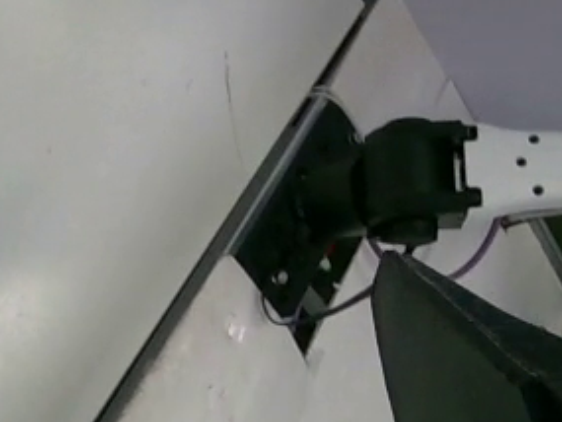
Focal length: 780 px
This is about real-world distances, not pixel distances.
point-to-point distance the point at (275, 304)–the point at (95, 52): 23 cm.
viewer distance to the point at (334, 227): 62 cm.
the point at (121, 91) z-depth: 52 cm.
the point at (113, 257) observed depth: 50 cm.
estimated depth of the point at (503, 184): 54 cm.
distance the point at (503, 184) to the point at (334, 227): 14 cm.
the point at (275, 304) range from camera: 60 cm.
